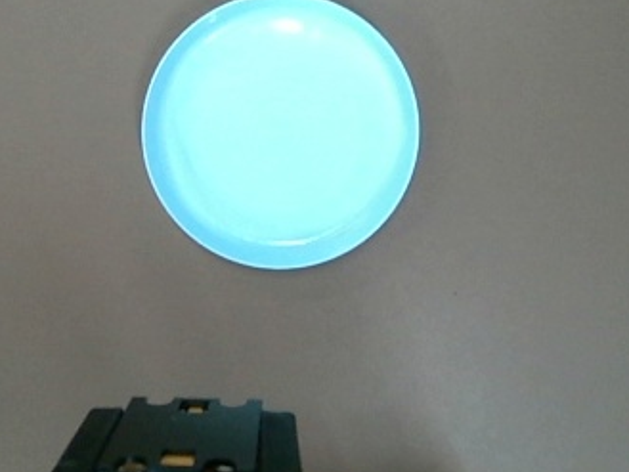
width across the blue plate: 7.4 inches
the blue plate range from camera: 20.1 inches
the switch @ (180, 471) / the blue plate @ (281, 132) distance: 15.4 inches
